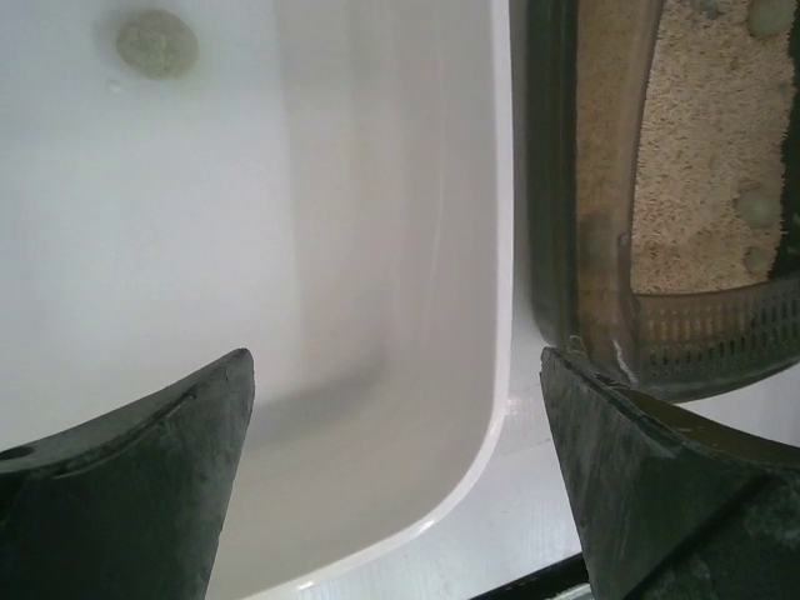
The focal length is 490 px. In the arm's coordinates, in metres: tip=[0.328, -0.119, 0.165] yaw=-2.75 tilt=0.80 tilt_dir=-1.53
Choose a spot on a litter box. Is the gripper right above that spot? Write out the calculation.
Litter box: at (676, 346)
Spot straight below the gripper: (316, 300)
Offset right in the picture ≈ 0.212 m
Offset up in the picture ≈ -0.032 m
Picture right, in the arm's axes = (cos(yaw), sin(yaw)) = (cos(-2.75), sin(-2.75)) = (-0.924, -0.382)
Picture up, in the arm's axes = (-sin(yaw), cos(yaw)) = (0.382, -0.924)
Move = offset right × picture right + offset up × picture up = 0.212 × (-0.924, -0.382) + (-0.032) × (0.382, -0.924) = (-0.208, -0.051) m
Goal = tip + move = (0.328, -0.119) + (-0.208, -0.051) = (0.120, -0.170) m
Length of the move = √((-0.208)² + (-0.051)²) = 0.214 m
Lined up (within 0.02 m)? 0.214 ≥ 0.02, so no
